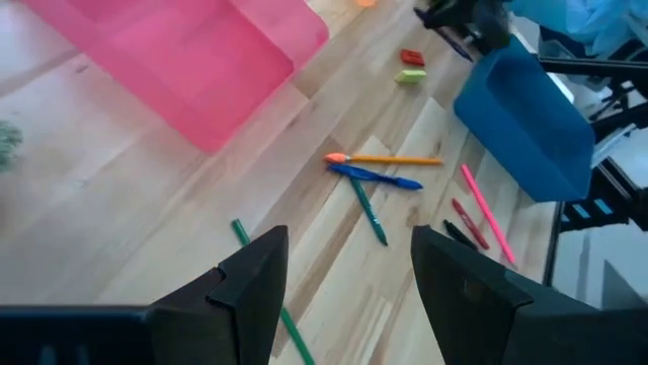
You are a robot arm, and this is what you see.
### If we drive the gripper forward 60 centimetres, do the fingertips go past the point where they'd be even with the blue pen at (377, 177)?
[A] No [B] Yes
[B] Yes

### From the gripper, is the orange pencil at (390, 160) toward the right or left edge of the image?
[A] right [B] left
[A] right

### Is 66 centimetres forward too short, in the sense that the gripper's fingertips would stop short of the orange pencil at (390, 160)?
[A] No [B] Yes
[A] No

